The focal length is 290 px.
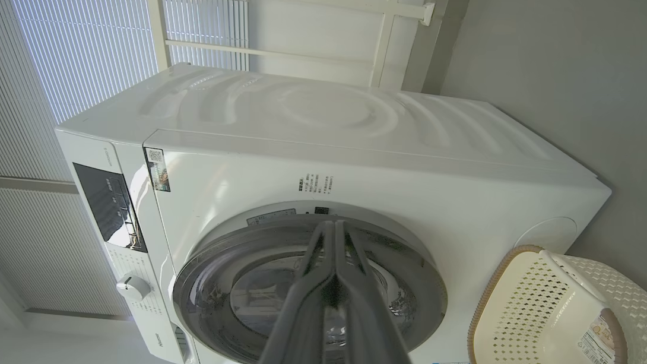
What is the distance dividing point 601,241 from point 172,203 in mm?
679

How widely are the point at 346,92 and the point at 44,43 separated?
1.34 m

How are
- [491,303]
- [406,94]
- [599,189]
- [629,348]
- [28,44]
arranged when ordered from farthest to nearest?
[28,44]
[406,94]
[491,303]
[599,189]
[629,348]

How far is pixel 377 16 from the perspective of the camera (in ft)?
3.90

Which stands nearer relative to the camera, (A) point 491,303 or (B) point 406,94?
(A) point 491,303

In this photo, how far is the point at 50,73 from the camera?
4.089 feet

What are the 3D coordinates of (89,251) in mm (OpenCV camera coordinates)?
(-1423, 420, 1717)

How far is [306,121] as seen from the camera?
50.3 centimetres

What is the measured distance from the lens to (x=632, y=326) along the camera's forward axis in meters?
0.30

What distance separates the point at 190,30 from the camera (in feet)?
4.00

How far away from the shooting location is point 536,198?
42.8 centimetres

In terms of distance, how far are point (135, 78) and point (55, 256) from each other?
132.1cm

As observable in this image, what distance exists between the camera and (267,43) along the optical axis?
4.069 feet

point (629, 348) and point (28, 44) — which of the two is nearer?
point (629, 348)

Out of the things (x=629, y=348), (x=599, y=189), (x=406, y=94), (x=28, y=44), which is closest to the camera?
(x=629, y=348)

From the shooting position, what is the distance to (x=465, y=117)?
0.66 m

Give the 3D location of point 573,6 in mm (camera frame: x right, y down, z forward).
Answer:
(489, -345, 571)

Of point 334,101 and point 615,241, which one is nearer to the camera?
point 615,241

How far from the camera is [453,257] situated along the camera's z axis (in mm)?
488

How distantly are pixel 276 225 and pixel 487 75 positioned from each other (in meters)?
0.78

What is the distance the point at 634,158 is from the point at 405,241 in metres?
0.38

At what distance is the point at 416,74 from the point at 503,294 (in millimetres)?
924

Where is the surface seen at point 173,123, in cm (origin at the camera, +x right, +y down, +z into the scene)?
(-22.2, -8.5, 43.8)
